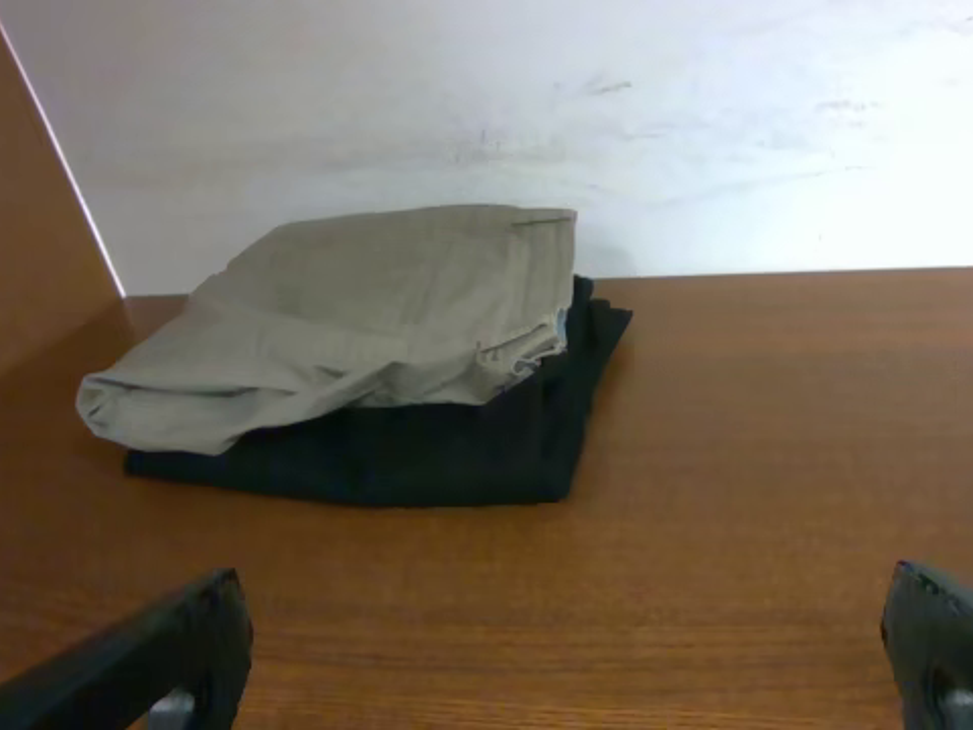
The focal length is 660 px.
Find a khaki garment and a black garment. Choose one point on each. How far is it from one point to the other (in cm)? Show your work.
Khaki garment: pixel (382, 307), depth ≈ 44.7 cm
Black garment: pixel (436, 455), depth ≈ 36.1 cm
Offset in the image plane ≈ 10.5 cm
Depth offset = 44.7 - 36.1 = 8.6 cm
Straight-line distance = √(offset in the image plane² + depth offset²) = √(10.5² + 8.6²) = 13.6 cm
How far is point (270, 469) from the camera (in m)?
0.37
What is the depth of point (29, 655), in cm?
30.0
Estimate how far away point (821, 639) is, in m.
0.28
